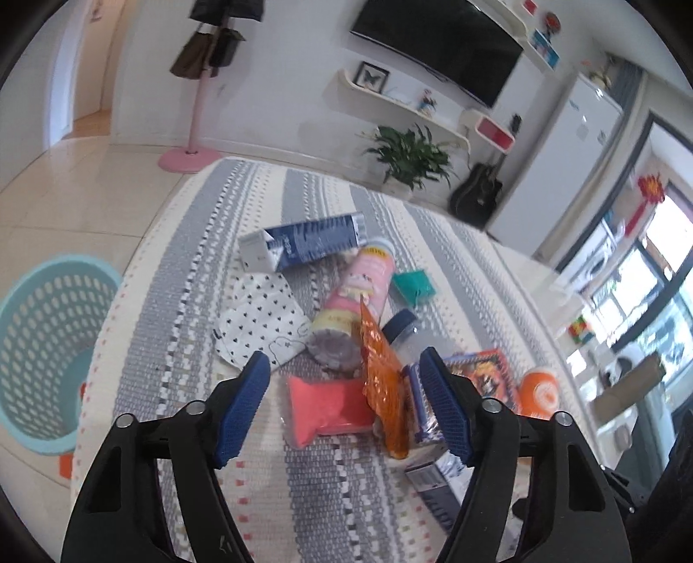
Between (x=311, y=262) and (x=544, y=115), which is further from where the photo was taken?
(x=544, y=115)

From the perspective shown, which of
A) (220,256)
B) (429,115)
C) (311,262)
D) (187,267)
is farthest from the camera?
(429,115)

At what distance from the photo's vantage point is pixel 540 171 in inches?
57.40

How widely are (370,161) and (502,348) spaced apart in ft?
5.179

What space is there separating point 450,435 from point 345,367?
5.18 inches

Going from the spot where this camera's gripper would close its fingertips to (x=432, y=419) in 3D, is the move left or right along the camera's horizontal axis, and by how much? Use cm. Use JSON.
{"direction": "right", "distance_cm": 5.7}

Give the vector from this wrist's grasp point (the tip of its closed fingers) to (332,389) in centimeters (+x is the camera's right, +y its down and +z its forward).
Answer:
(-1.0, 4.0, 5.2)

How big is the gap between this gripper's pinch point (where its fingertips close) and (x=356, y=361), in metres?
0.067

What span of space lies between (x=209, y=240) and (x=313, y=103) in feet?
4.683

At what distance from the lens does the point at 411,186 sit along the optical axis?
4.724 ft

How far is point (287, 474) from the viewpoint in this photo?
13.8 centimetres

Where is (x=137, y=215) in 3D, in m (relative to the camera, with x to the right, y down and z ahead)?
(-0.792, -0.268, 0.756)

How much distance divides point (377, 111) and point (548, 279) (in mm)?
1327

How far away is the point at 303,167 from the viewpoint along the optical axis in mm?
1534

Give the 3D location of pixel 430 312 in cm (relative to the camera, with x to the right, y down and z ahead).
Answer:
(10.3, 3.2, 31.5)

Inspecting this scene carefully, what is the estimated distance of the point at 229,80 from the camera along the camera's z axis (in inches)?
41.04

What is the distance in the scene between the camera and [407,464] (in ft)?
0.556

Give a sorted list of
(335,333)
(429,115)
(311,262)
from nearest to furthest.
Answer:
(335,333) < (311,262) < (429,115)

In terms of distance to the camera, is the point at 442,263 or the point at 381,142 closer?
the point at 442,263

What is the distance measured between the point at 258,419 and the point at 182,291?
0.415 ft

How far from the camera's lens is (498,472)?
45 mm

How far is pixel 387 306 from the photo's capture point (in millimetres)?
294

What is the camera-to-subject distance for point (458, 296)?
1.206 ft

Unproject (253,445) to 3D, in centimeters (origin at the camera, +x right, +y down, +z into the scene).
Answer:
(-6.0, 10.4, 14.4)

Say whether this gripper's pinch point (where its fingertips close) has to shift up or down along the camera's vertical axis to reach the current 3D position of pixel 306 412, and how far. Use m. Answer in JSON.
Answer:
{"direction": "down", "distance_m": 0.050}

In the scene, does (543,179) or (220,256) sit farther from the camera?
(543,179)

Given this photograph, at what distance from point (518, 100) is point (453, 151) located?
2.487 ft
